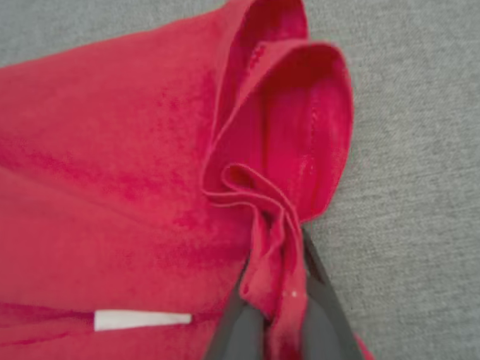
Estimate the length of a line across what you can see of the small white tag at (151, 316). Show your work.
Real span ≈ 2.8 cm
Opposite edges: (93, 321), (188, 313)
Apparent span = √((188 - 93)² + (321 - 313)²) = 95 px
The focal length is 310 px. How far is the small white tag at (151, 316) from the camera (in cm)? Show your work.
Distance from the camera = focal length × real span / apparent span = 310 × 2.8 / 95 = 9.1 cm
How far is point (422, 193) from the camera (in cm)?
9.8
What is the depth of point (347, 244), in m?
0.096
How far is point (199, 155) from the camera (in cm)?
10.1
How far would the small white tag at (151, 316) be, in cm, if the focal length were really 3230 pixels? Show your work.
Distance from the camera = focal length × real span / apparent span = 3230 × 2.8 / 95 = 95.2 cm
